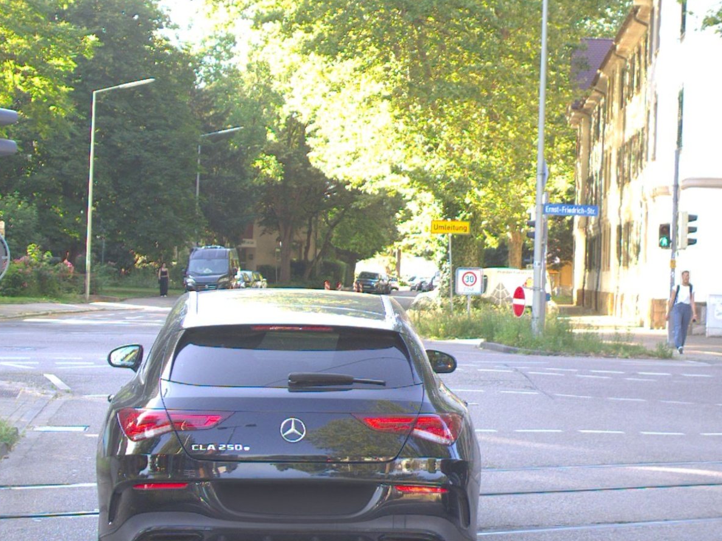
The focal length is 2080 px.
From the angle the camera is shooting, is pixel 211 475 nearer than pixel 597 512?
Yes

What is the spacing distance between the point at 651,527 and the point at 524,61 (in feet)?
144

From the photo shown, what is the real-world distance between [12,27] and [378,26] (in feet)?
44.2

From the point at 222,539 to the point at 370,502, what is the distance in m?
0.64

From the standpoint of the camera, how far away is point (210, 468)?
884cm

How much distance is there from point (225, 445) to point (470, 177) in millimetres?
46901

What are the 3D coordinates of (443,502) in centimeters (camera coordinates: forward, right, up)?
(887, 35, -98)

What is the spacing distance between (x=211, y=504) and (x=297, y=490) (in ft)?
1.21

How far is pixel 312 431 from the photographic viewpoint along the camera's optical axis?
8777 mm

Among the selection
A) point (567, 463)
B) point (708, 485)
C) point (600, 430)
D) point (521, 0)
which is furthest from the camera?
point (521, 0)

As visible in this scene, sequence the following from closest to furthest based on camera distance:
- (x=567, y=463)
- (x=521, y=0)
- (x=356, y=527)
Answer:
(x=356, y=527), (x=567, y=463), (x=521, y=0)

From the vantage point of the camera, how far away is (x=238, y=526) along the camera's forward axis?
344 inches

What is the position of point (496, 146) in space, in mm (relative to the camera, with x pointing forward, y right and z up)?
(58482, 3794, 3447)

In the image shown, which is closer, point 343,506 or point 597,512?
point 343,506

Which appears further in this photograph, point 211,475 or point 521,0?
point 521,0

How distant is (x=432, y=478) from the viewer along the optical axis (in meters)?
8.82

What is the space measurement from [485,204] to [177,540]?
51.4 metres

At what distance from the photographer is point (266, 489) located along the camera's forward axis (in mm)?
8638

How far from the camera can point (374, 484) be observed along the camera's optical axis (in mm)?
8810

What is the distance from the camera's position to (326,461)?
8796 millimetres

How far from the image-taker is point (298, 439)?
28.8ft

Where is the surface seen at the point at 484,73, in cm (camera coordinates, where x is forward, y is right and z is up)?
(5513, 327, 517)

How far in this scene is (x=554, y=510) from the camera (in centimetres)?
1366
